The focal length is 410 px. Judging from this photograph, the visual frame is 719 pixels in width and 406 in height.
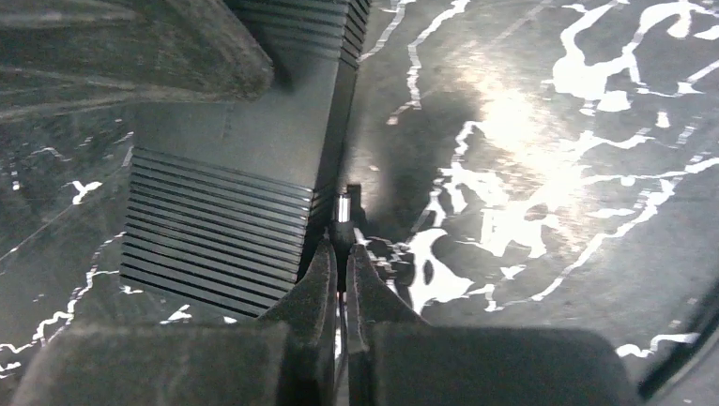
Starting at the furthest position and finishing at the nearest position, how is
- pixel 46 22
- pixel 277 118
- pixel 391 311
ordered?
pixel 277 118 > pixel 391 311 > pixel 46 22

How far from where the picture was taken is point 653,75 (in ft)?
0.412

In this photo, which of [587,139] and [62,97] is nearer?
[62,97]

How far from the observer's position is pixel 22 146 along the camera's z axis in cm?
17.1

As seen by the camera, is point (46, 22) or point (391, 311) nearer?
point (46, 22)

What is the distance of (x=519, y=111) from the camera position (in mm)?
134

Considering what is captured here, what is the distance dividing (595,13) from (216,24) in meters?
0.113

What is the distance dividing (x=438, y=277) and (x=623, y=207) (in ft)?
0.212

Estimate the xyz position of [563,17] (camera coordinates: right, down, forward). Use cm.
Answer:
(6.3, -5.8, 12.7)

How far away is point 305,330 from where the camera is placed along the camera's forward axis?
0.075m

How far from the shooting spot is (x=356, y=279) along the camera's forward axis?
106 mm

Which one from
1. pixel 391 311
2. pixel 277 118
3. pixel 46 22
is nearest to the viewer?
pixel 46 22

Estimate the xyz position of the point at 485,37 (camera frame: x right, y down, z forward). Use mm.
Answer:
(41, -54, 132)

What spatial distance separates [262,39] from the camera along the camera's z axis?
12.0 cm

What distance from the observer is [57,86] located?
7.7 centimetres

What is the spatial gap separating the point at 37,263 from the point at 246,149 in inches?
5.26

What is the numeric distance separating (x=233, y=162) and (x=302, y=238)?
33mm

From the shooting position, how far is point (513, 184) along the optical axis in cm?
13.9

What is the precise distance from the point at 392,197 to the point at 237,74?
0.074 meters

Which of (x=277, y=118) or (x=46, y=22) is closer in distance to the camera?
(x=46, y=22)

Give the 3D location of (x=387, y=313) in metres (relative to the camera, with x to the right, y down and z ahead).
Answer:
(0.006, 0.023, 0.085)

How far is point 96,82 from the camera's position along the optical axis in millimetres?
79

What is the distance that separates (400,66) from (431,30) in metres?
0.015
